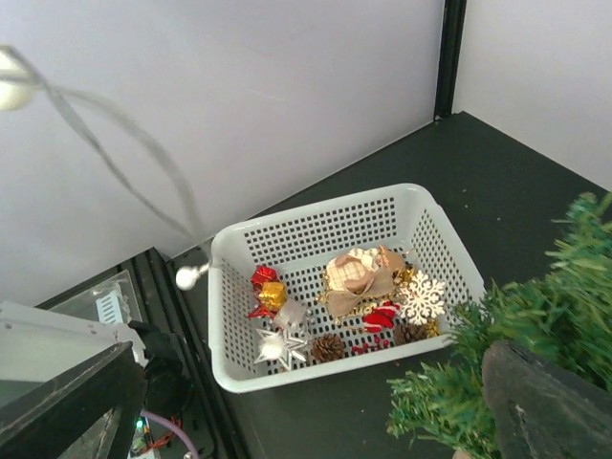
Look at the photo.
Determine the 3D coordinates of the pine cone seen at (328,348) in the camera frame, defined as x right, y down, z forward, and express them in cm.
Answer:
3.6, 16.1, 51.2
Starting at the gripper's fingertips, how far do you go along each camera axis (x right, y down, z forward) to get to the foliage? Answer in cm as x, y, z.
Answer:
13.0, 1.1, 9.9
